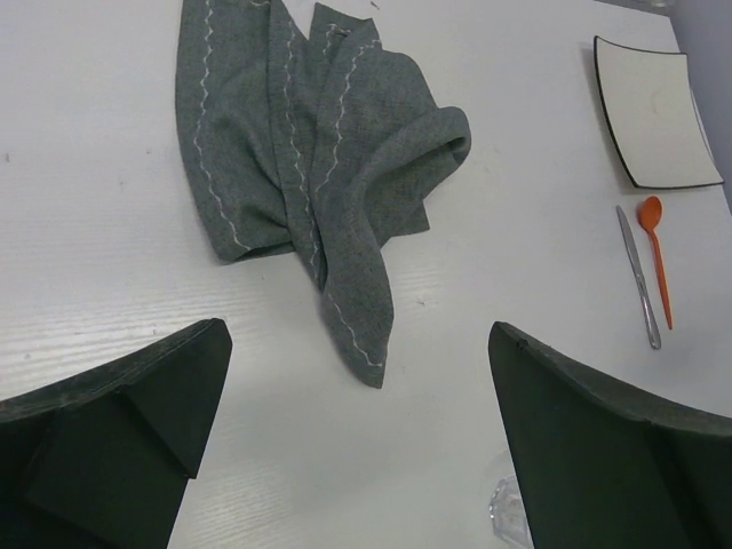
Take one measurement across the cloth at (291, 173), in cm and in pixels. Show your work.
Actual span ≈ 23.7 cm
Edge pixels: (178, 131), (428, 224)
Span in the image = √((428 - 178)² + (224 - 131)²) = 267 px
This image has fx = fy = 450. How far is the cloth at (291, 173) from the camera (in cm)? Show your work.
Depth = focal length × actual span / span in the image = 450 × 23.7 / 267 = 39.9 cm
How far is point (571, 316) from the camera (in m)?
0.504
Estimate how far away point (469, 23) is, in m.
0.530
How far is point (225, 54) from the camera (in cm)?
39.3
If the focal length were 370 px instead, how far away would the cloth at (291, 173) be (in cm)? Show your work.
Depth = focal length × actual span / span in the image = 370 × 23.7 / 267 = 32.8 cm
